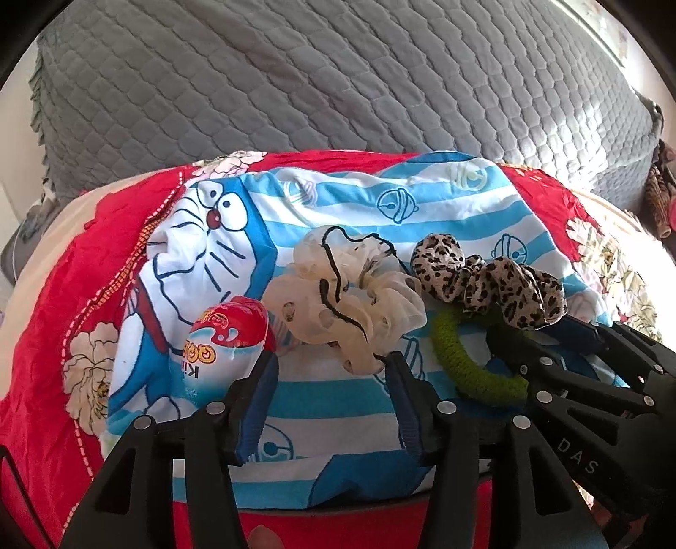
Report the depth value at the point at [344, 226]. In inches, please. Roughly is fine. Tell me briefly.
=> Depth: 9 inches.
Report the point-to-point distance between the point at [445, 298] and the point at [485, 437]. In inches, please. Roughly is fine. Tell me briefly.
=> That's roughly 4 inches.
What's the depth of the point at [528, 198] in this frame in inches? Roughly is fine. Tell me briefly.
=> Approximately 10 inches.
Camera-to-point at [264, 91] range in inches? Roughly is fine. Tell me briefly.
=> The camera is 12 inches from the point at [264, 91].
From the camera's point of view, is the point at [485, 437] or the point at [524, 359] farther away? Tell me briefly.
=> Looks like the point at [524, 359].
